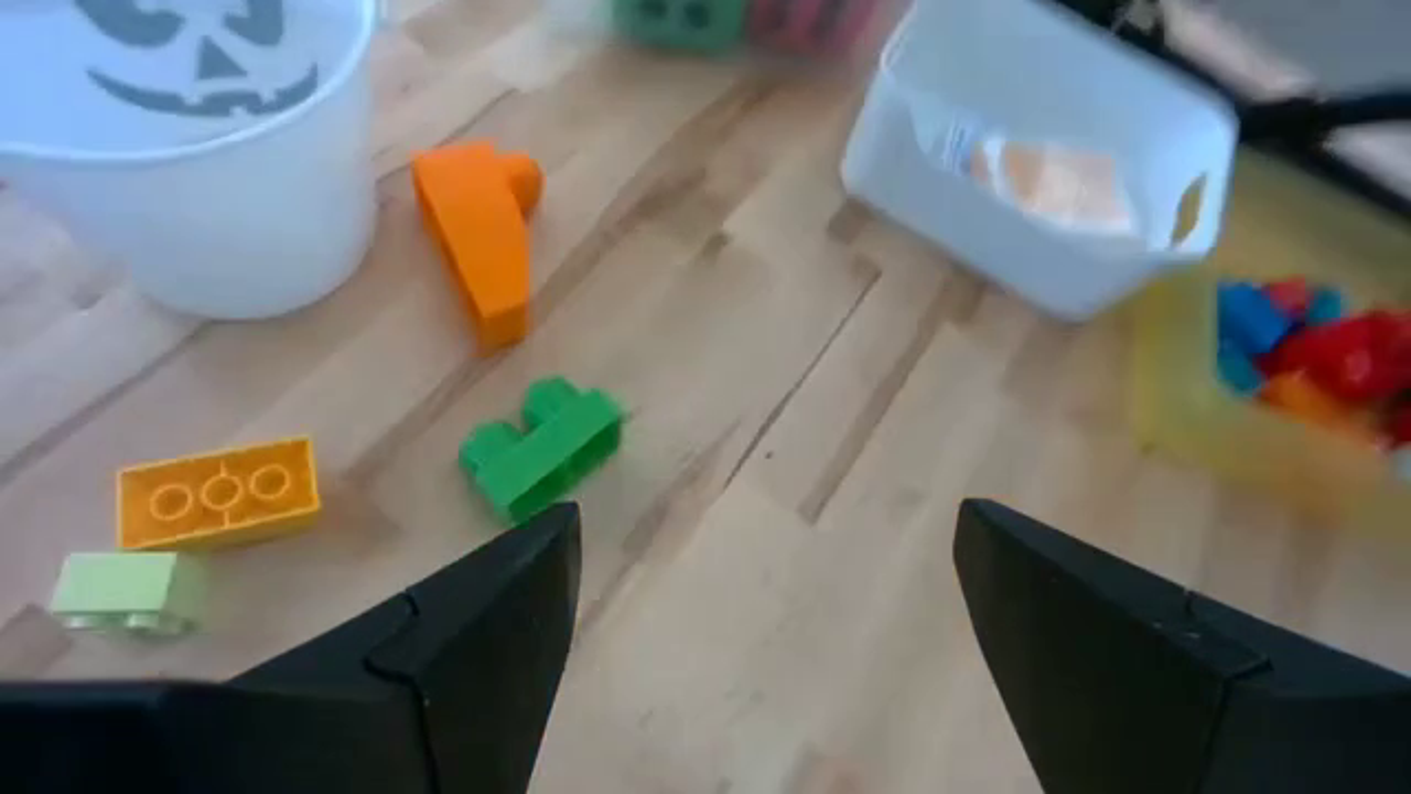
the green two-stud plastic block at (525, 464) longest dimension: 2.5 in
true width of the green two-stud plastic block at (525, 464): 1.4 in
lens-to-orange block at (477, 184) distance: 13.1 in
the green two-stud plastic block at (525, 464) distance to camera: 11.2 in
